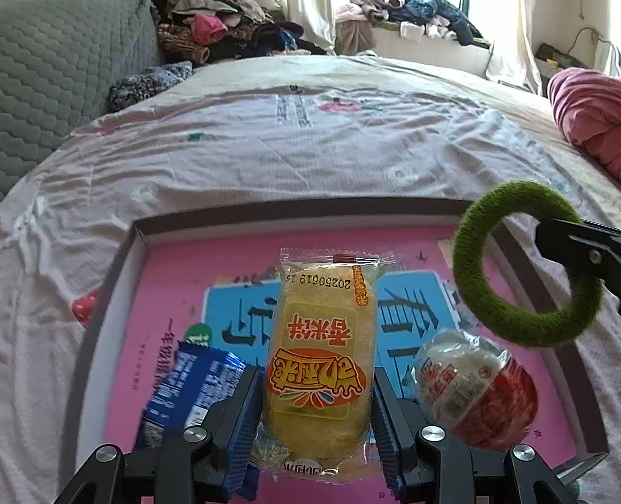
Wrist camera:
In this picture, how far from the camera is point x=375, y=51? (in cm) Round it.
207 centimeters

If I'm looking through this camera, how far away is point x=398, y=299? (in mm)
202 millimeters

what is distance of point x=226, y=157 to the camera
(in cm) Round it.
34 centimeters

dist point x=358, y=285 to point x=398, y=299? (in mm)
91 millimeters

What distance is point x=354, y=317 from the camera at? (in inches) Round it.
5 inches

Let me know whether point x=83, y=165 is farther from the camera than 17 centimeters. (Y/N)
Y

